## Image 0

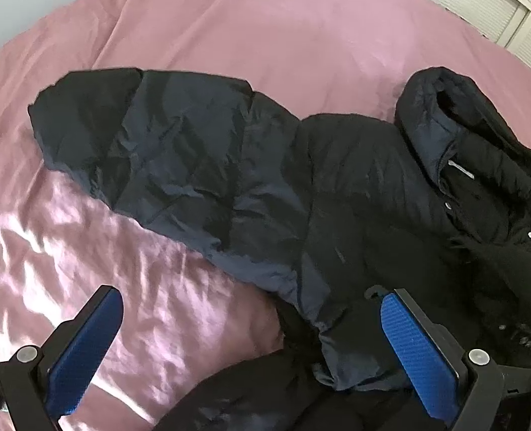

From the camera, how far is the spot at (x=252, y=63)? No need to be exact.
42 centimeters

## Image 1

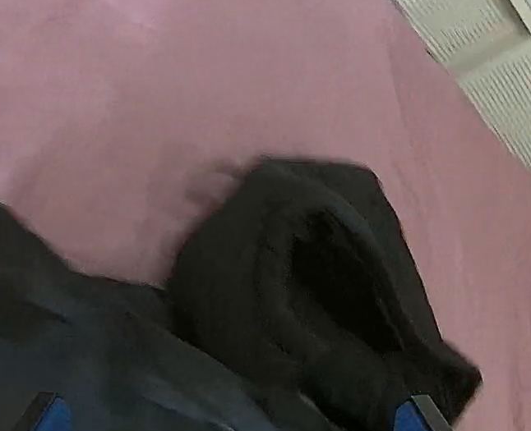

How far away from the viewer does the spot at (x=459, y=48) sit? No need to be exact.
123 centimeters

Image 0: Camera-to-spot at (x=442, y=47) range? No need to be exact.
64 centimeters

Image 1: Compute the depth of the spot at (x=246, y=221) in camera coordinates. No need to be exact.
31 centimeters

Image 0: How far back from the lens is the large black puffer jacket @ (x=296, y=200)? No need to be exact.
29 centimeters

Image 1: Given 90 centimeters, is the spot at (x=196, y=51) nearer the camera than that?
Yes

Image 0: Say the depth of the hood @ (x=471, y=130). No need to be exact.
41 centimeters

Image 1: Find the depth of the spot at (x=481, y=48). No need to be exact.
122 centimeters

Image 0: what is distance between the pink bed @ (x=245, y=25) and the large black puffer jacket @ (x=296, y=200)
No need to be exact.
37 centimeters

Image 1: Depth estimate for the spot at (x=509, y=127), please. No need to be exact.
137 centimeters

